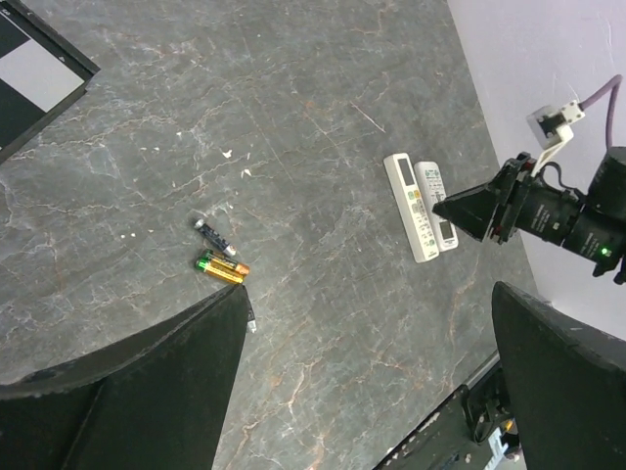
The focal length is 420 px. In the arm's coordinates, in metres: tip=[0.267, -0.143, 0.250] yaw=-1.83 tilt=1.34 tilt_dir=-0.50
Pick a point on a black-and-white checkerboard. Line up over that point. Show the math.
Black-and-white checkerboard: at (14, 80)
Spot straight below the gripper: (140, 343)
Gap right in the picture: about -0.111 m
Gap up in the picture: about 0.147 m
Picture right, in the arm's axes = (cos(yaw), sin(yaw)) = (cos(-1.83), sin(-1.83)) = (-0.256, -0.967)
Picture up, in the arm's axes = (-sin(yaw), cos(yaw)) = (0.967, -0.256)
Move = gap right * picture right + gap up * picture up = -0.111 * (-0.256, -0.967) + 0.147 * (0.967, -0.256) = (0.171, 0.070) m
New position = tip + move = (0.267, -0.143) + (0.171, 0.070) = (0.438, -0.073) m
Distance to move = sqrt(0.171^2 + 0.070^2) = 0.185 m
Lined up before moving (within 0.02 m)? 0.185 >= 0.02, so no
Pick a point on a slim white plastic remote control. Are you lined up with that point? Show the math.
Slim white plastic remote control: at (396, 162)
Spot straight below the gripper: (140, 343)
Gap right in the picture: about 0.272 m
Gap up in the picture: about 0.255 m
Picture right, in the arm's axes = (cos(yaw), sin(yaw)) = (cos(-1.83), sin(-1.83)) = (-0.256, -0.967)
Picture up, in the arm's axes = (-sin(yaw), cos(yaw)) = (0.967, -0.256)
Move = gap right * picture right + gap up * picture up = 0.272 * (-0.256, -0.967) + 0.255 * (0.967, -0.256) = (0.177, -0.328) m
New position = tip + move = (0.267, -0.143) + (0.177, -0.328) = (0.444, -0.471) m
Distance to move = sqrt(0.177^2 + (-0.328)^2) = 0.373 m
Lined up (within 0.02 m)? 0.373 >= 0.02, so no
